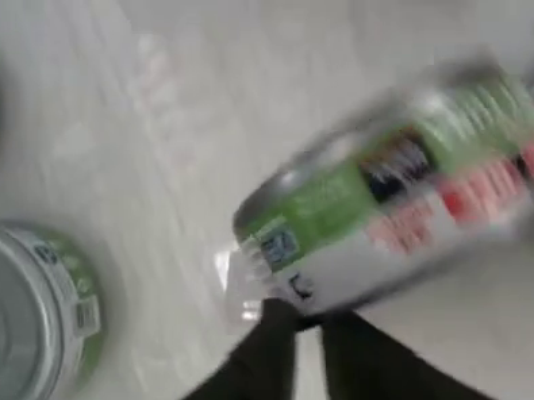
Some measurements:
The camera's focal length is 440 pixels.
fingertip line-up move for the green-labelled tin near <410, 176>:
right: 1 centimetre / up: 4 centimetres
